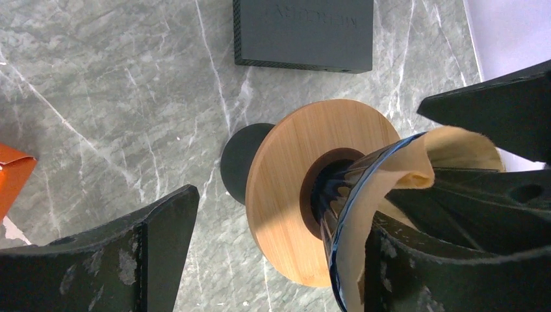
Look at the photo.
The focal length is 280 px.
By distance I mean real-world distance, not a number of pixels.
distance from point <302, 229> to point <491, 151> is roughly 10.0 cm
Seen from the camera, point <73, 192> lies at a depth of 23.9 cm.
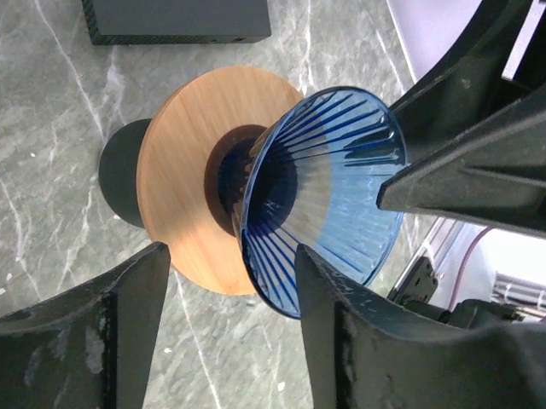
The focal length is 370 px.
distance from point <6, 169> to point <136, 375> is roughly 20.9 cm
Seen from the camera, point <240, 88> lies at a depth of 18.5 cm.
